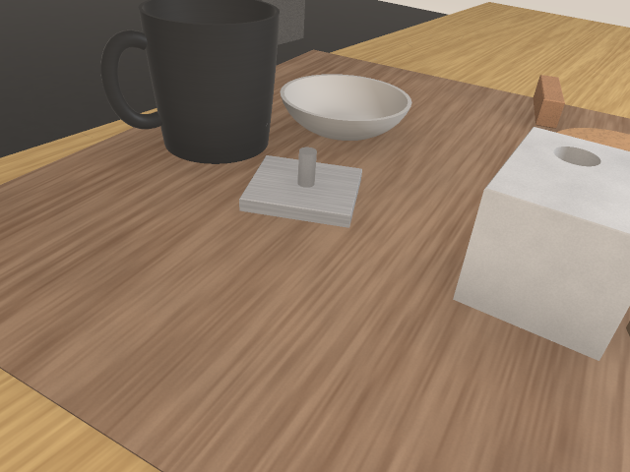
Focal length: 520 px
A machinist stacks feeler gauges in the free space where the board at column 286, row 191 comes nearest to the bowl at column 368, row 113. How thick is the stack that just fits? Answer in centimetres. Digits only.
3

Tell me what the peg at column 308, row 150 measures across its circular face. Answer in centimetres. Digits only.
1

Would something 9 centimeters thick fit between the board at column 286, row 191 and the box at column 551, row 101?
Yes

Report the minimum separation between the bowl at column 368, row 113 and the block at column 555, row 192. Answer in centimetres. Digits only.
10

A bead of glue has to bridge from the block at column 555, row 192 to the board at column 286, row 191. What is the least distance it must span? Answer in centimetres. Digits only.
7

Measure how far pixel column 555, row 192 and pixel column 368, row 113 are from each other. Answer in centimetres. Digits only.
23

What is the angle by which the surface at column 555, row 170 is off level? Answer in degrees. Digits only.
0

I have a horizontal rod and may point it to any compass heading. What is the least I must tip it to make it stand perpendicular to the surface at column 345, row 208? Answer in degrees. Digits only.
89

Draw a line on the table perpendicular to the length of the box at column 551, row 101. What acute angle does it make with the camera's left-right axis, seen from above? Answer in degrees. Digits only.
15

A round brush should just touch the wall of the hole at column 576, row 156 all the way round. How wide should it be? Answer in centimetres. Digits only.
2

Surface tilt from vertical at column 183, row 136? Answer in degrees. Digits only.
5

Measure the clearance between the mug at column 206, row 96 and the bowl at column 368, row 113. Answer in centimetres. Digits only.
1

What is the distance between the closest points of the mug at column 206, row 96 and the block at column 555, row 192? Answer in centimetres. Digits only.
16

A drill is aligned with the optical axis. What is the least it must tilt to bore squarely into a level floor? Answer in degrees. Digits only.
55

